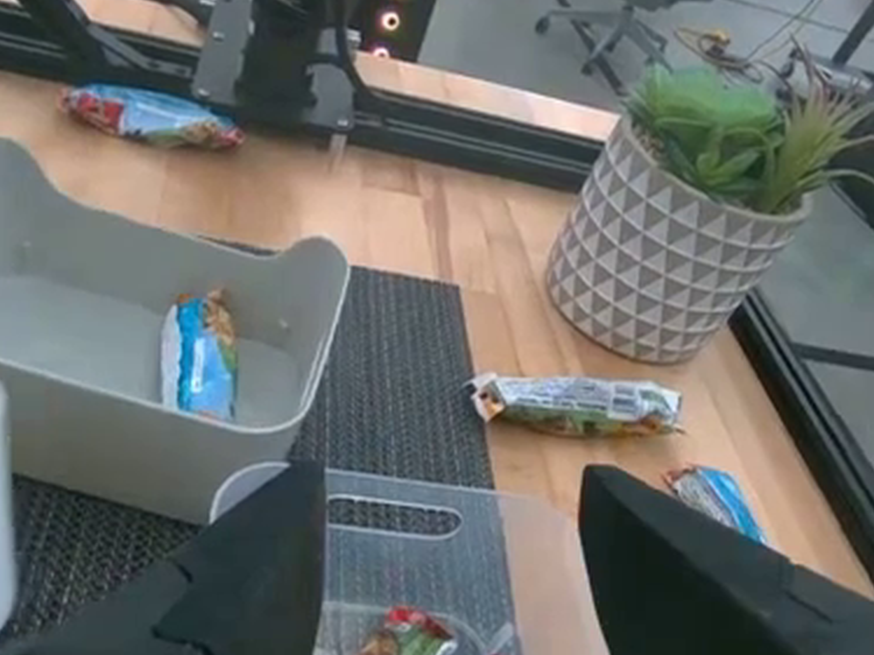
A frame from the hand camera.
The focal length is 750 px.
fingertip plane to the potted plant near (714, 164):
14.2 inches
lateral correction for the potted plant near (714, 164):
Right
